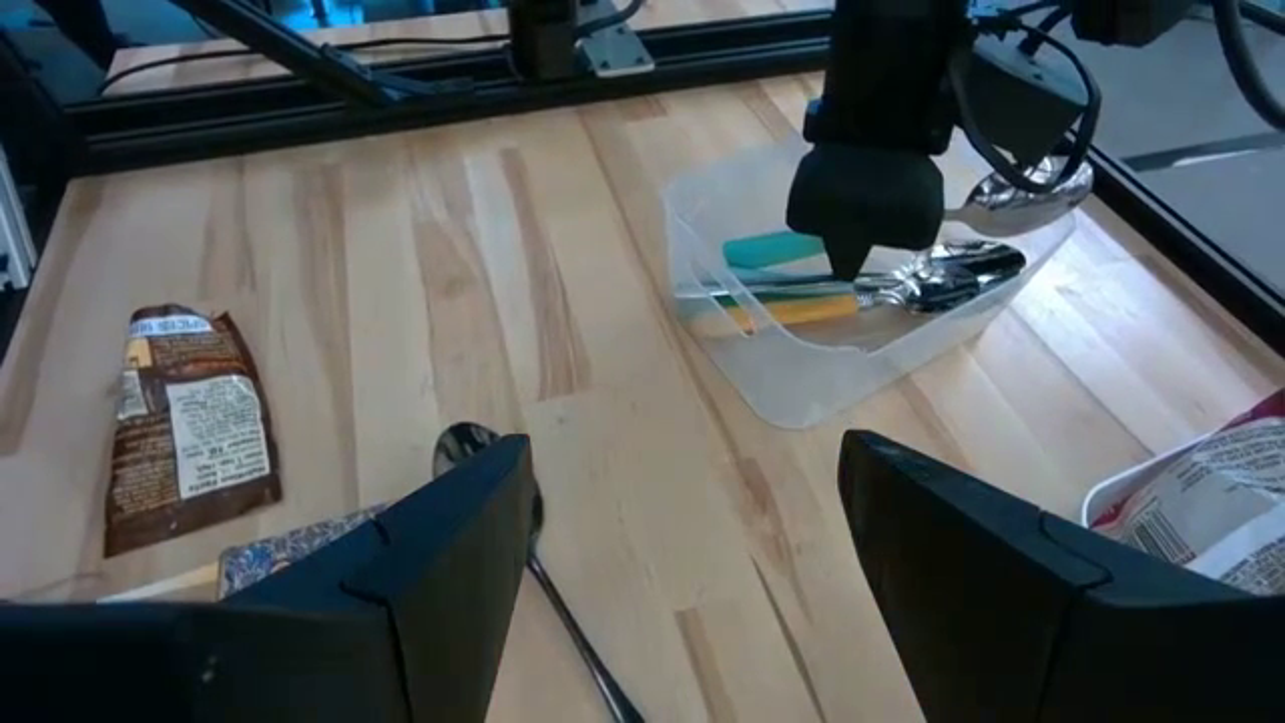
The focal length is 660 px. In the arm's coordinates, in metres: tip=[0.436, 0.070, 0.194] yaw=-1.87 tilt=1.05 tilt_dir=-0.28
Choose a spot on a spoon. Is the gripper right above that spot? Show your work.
Spoon: at (1000, 211)
Where the gripper would land: (681, 721)
Offset right in the picture: about 0.170 m
Offset up in the picture: about 0.216 m
Picture right, in the arm's axes = (cos(yaw), sin(yaw)) = (cos(-1.87), sin(-1.87)) = (-0.295, -0.956)
Picture up, in the arm's axes = (-sin(yaw), cos(yaw)) = (0.956, -0.295)
Move = offset right * picture right + offset up * picture up = 0.170 * (-0.295, -0.956) + 0.216 * (0.956, -0.295) = (0.156, -0.226) m
Goal = tip + move = (0.436, 0.070) + (0.156, -0.226) = (0.592, -0.156) m
Length of the move = sqrt(0.156^2 + (-0.226)^2) = 0.275 m
Lined up (within 0.02 m)? 0.275 >= 0.02, so no
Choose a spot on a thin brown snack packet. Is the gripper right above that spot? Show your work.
Thin brown snack packet: at (193, 448)
Where the gripper would land: (681, 721)
Offset right in the picture: about -0.239 m
Offset up in the picture: about 0.115 m
Picture right, in the arm's axes = (cos(yaw), sin(yaw)) = (cos(-1.87), sin(-1.87)) = (-0.295, -0.956)
Picture up, in the arm's axes = (-sin(yaw), cos(yaw)) = (0.956, -0.295)
Move = offset right * picture right + offset up * picture up = -0.239 * (-0.295, -0.956) + 0.115 * (0.956, -0.295) = (0.180, 0.195) m
Goal = tip + move = (0.436, 0.070) + (0.180, 0.195) = (0.616, 0.265) m
Length of the move = sqrt(0.180^2 + 0.195^2) = 0.265 m
Lined up (within 0.02 m)? 0.265 >= 0.02, so no
